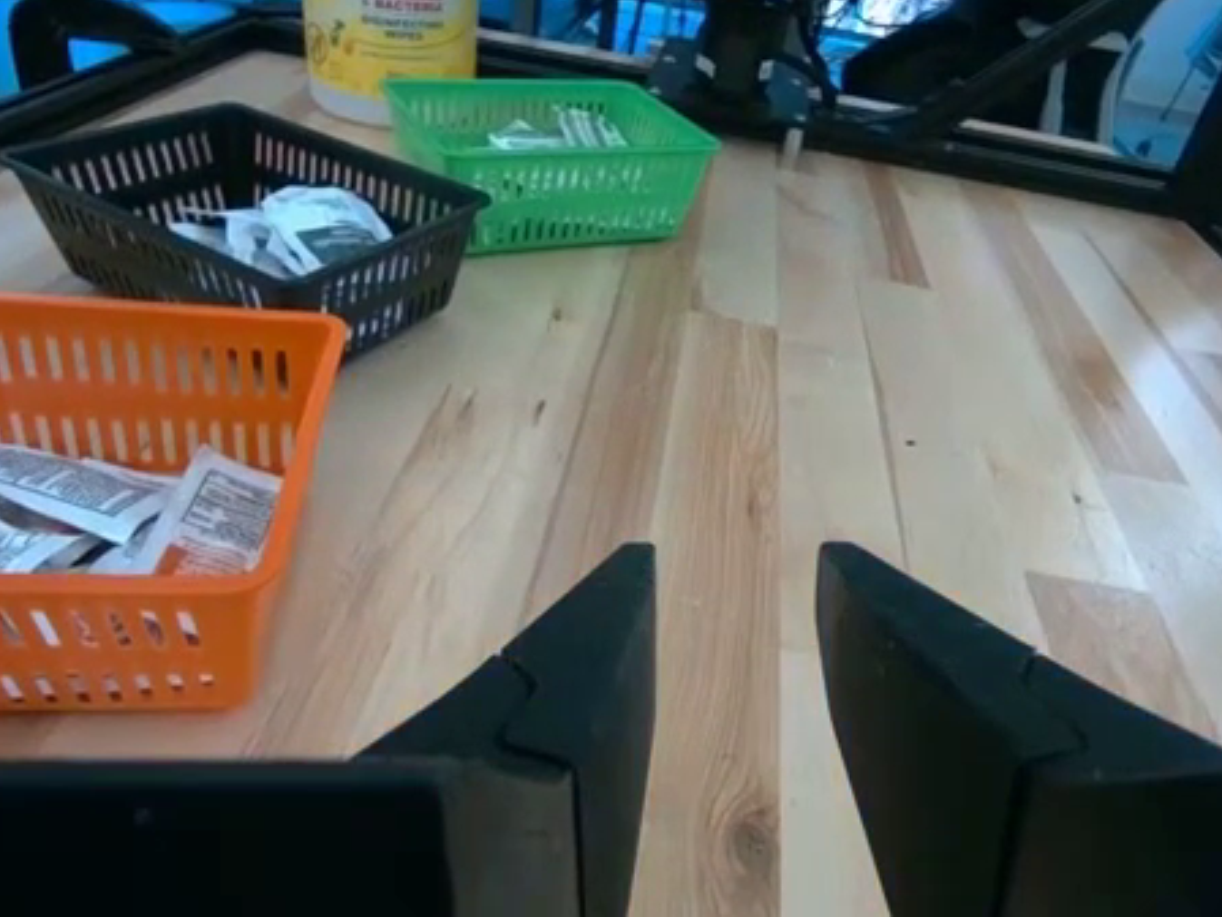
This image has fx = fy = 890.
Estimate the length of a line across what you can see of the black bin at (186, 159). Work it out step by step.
Physical size ≈ 17.7 cm
Opposite edges: (2, 153), (455, 272)
Size in pixels = sqrt((455 - 2)^2 + (272 - 153)^2) = 468 px
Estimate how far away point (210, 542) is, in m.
0.244
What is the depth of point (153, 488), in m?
0.255
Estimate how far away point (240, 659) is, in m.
0.204
